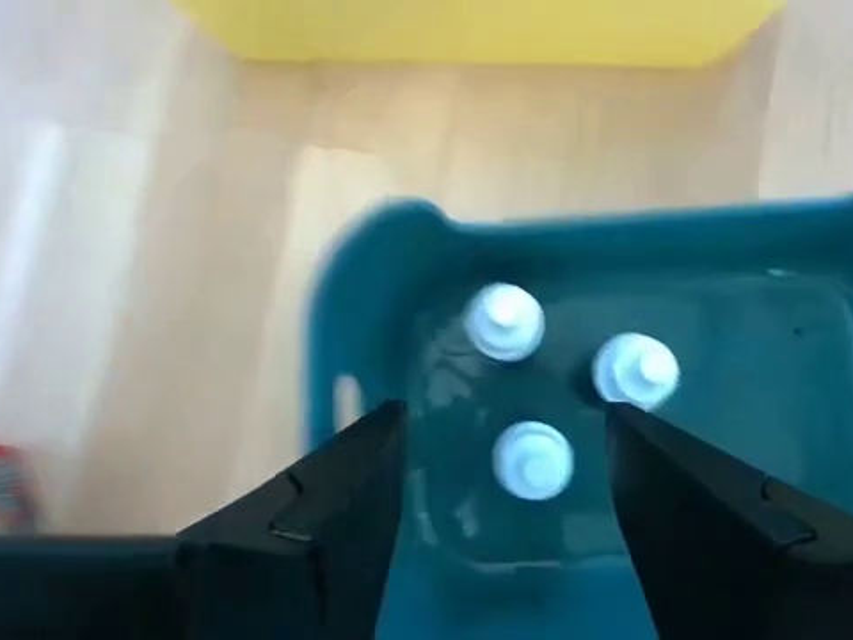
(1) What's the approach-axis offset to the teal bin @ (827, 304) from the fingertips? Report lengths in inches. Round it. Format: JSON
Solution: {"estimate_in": 2}
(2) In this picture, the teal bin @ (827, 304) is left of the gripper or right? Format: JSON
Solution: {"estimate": "right"}
